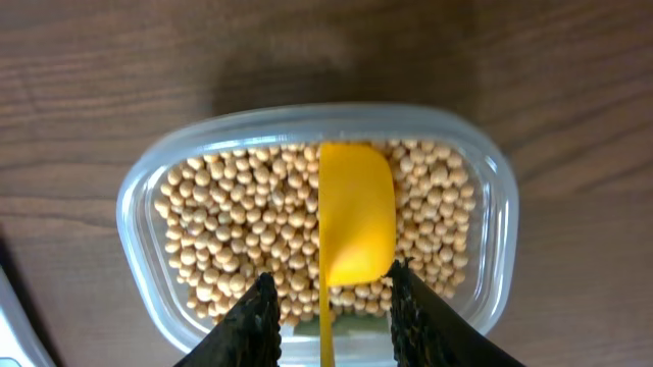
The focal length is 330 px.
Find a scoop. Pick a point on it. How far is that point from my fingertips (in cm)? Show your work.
Where the fingertips would meet: pixel (322, 303), depth ≈ 9.5 cm
Scoop: pixel (357, 190), depth ≈ 13.2 cm
Ahead = object depth - fingertip depth = 13.2 - 9.5 = 3.7 cm
Right of the fingertips ≈ 1.4 cm
Down from the fingertips ≈ -3.1 cm
Straight-line distance = √(ahead² + right² + down²) = √(3.7² + 1.4² + (-3.1)²) = 5.0 cm
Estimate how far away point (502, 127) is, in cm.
18.6
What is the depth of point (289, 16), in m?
0.17
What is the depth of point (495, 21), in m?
0.17
